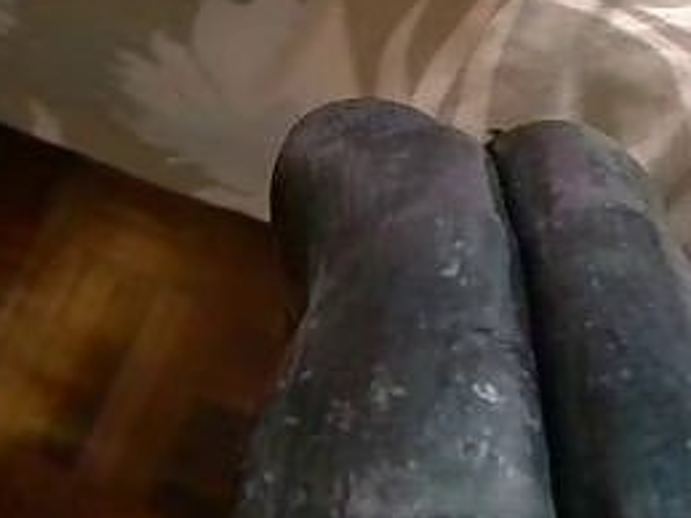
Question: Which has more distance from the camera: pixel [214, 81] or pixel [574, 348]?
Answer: Pixel [214, 81] is further away.

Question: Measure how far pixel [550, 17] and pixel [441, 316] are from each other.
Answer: Best guess: 21.3 cm.

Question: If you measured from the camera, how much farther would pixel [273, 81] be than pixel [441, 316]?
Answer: By about 22.9 cm.

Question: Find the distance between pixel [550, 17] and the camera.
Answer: Roughly 25.9 cm.

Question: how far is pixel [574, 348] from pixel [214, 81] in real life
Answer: About 25.1 cm apart.

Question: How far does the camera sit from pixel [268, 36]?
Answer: I'd estimate 28.1 cm.

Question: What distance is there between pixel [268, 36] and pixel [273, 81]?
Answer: Around 1.4 cm, point to point.

